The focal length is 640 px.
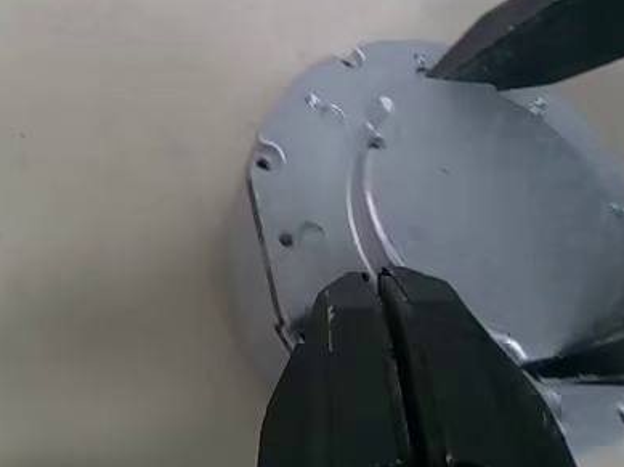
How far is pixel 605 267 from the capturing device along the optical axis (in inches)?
4.97

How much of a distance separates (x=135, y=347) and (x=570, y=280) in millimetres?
84

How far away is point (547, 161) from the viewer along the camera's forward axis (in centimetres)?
13.4

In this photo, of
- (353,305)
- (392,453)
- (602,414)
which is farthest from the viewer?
(602,414)

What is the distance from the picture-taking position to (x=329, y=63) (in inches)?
5.23

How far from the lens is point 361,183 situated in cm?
11.9

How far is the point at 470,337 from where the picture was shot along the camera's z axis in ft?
0.248

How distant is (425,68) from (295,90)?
0.107 ft

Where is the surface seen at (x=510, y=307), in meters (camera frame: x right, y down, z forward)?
(0.036, 0.013, 0.115)

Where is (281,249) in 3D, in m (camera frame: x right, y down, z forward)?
(-0.005, 0.003, 0.112)

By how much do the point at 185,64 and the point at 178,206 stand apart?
3.8 centimetres

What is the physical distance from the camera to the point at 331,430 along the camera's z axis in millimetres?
64

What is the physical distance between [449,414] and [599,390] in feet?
0.216

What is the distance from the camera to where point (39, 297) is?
120 mm

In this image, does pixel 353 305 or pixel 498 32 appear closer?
pixel 353 305

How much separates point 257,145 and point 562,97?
77 millimetres

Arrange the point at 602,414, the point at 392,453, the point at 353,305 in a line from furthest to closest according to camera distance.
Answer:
the point at 602,414
the point at 353,305
the point at 392,453

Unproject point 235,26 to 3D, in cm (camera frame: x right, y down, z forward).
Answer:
(-2.0, -5.4, 16.3)

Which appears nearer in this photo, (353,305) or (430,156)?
(353,305)

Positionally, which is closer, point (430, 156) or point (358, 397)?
point (358, 397)

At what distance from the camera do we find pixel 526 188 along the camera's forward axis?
0.425 ft

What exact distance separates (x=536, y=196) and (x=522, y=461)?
0.079 metres

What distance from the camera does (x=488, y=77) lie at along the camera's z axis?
13.8cm
